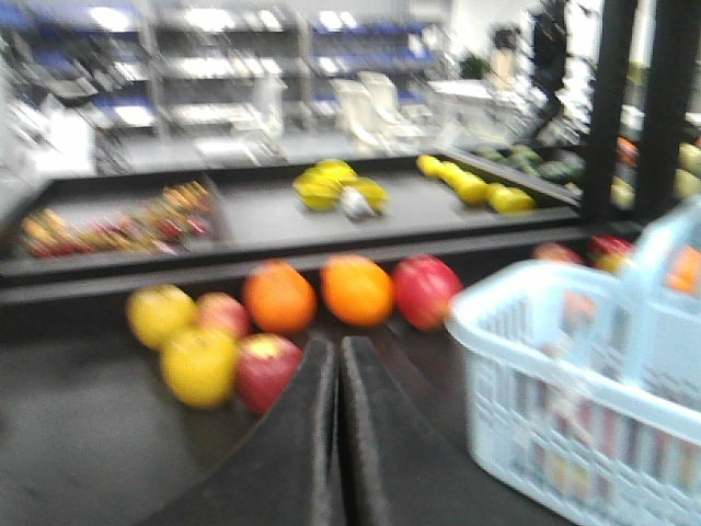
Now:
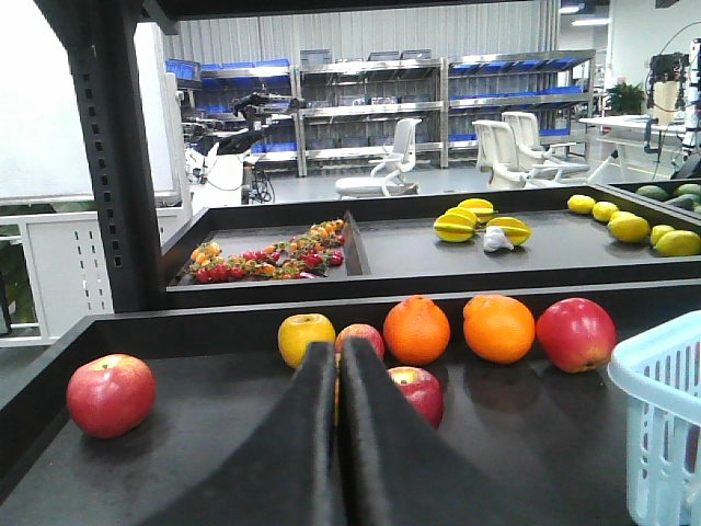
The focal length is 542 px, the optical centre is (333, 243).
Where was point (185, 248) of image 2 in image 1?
[24, 224]
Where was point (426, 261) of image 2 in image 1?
[290, 228]
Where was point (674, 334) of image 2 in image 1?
[504, 288]
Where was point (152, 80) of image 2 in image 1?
out of view
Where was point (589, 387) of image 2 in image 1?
[438, 342]
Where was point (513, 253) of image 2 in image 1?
[372, 218]
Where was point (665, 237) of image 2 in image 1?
[502, 197]
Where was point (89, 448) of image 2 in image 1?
out of view
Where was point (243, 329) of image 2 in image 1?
[93, 312]
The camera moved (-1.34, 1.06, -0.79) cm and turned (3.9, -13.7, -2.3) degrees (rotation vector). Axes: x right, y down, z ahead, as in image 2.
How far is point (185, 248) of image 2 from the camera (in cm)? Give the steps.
Same point in image 1: (24, 224)
Lens distortion: small
Corrected for the turn = (24, 224) rotated by (-3.9, 13.7, 2.3) degrees = (178, 252)
Parallax in x = 178 - 185 = -7 px, too small to triangulate
Depth by eye: about 125.6 cm
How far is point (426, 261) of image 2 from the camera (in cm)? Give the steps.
Same point in image 1: (290, 228)
Lens distortion: small
Corrected for the turn = (290, 228) rotated by (-3.9, 13.7, 2.3) degrees = (420, 266)
Parallax in x = 420 - 426 = -6 px, too small to triangulate
Depth by eye: about 119.1 cm
